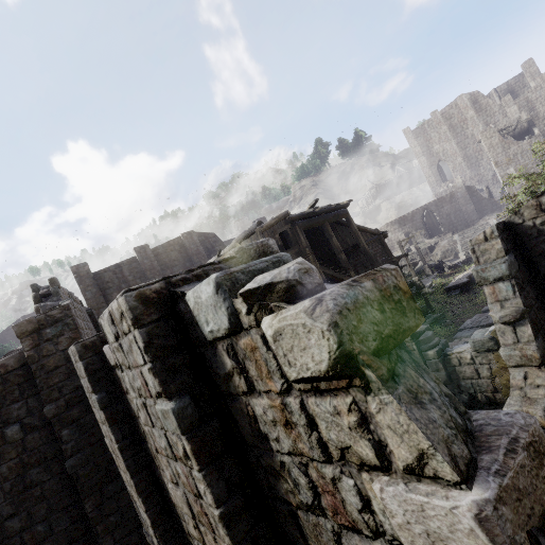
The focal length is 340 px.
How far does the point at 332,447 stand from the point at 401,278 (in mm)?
1126

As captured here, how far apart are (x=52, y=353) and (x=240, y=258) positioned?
7378 mm

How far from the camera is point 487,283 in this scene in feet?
28.3

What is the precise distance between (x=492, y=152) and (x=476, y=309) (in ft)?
127

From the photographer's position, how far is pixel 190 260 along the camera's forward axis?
31111mm

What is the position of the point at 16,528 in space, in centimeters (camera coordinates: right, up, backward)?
(-613, -614, -808)

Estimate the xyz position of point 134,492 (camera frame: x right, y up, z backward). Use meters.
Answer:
(-2.61, -4.15, -6.37)

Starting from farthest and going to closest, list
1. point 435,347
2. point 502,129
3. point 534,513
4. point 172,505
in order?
point 502,129 → point 435,347 → point 172,505 → point 534,513

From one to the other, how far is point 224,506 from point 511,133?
210 ft

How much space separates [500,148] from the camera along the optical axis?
1865 inches

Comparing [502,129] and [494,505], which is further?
[502,129]

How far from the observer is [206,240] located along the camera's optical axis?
32.1m

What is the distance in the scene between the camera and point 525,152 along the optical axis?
4603cm

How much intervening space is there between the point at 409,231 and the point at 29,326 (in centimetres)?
4543

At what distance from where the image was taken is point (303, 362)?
1.96 m

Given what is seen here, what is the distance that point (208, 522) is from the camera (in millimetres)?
3124

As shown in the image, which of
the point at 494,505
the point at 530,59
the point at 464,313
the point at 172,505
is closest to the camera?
the point at 494,505

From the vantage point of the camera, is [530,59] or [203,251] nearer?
[203,251]

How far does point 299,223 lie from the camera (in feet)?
60.8

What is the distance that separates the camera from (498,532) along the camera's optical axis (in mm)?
1374

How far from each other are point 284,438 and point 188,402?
96 centimetres

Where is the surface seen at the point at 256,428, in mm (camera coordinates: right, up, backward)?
(-135, -1264, -2732)

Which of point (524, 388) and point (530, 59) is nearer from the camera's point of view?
point (524, 388)
